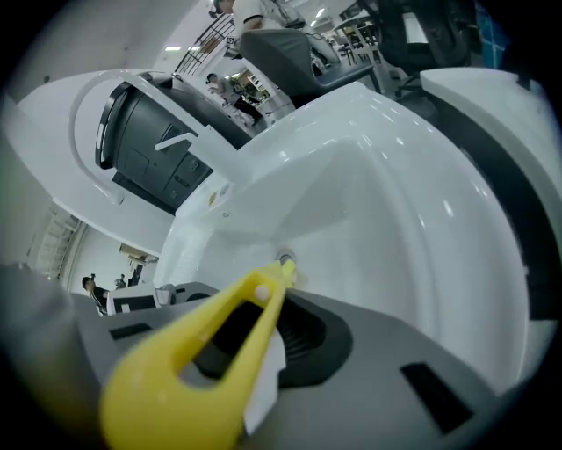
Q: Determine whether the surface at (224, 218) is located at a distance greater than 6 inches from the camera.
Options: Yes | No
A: Yes
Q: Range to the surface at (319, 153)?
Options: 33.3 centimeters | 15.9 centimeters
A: 15.9 centimeters
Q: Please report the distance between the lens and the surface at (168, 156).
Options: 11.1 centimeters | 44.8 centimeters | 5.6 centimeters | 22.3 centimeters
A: 44.8 centimeters
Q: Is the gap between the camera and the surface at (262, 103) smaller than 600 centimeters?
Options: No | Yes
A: Yes
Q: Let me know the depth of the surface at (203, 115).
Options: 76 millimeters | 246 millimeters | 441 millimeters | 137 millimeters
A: 441 millimeters
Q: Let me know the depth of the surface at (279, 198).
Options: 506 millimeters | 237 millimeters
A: 237 millimeters
